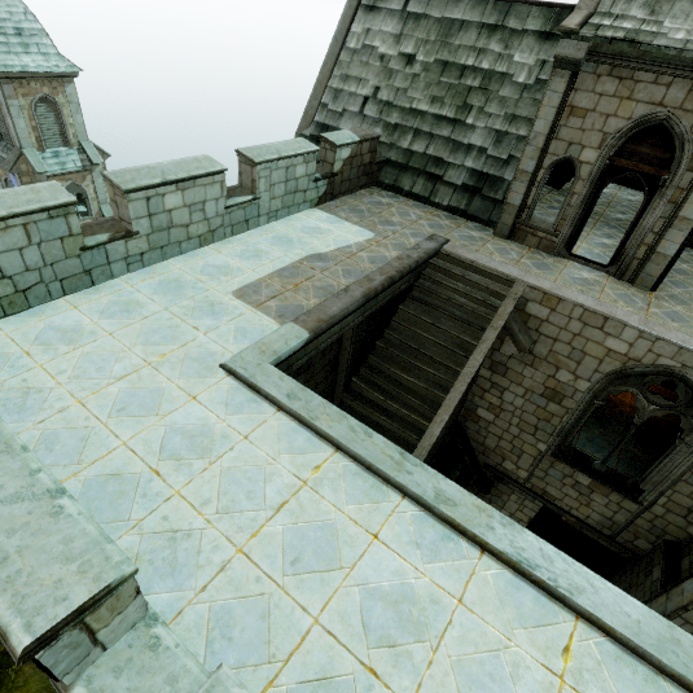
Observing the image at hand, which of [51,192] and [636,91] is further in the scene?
[636,91]

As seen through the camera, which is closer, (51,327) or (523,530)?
(523,530)

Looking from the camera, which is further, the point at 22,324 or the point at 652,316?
the point at 652,316

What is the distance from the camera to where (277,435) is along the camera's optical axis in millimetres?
5716

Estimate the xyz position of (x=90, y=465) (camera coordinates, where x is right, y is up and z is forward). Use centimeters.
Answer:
(-310, -144, 504)

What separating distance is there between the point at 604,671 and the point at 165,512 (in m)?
4.77

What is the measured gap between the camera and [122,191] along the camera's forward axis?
7448 millimetres

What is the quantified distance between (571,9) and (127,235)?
1368cm

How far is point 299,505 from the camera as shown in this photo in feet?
16.3

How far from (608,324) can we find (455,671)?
830cm

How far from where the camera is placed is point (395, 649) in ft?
13.1

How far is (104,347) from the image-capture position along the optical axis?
662 centimetres

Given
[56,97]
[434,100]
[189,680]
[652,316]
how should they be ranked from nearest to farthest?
[189,680] < [652,316] < [434,100] < [56,97]

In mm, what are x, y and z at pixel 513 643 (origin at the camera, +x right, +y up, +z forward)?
(1659, -2936, 4141)

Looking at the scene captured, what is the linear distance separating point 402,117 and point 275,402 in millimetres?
12076

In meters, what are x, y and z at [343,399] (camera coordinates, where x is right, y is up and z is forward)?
(-0.06, -1.34, 10.54)

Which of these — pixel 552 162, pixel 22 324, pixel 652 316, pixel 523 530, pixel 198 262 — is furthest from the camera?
pixel 552 162

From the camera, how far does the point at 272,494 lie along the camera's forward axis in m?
5.05

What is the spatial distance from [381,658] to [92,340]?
6.06 metres

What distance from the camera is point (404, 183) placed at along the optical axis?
13939mm

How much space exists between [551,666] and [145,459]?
4.93 meters

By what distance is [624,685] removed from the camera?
157 inches

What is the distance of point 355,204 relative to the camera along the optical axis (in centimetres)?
1285
